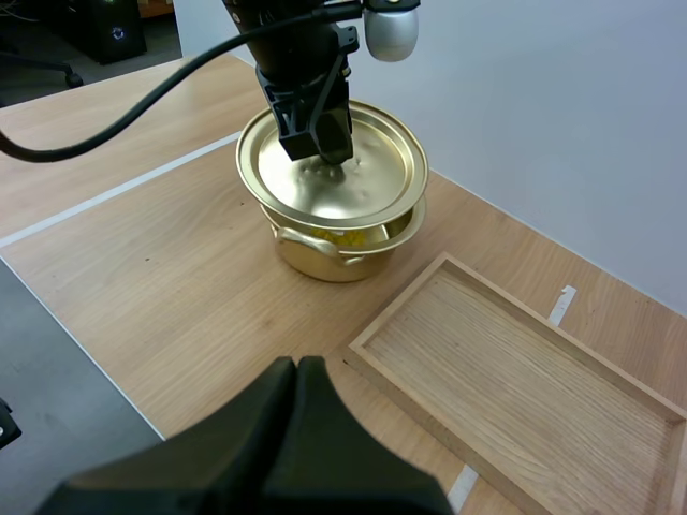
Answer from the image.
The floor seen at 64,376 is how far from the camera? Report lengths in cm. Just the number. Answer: 101.0
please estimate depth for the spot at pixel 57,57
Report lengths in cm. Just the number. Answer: 184.0
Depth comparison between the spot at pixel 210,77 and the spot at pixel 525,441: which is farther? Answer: spot at pixel 210,77
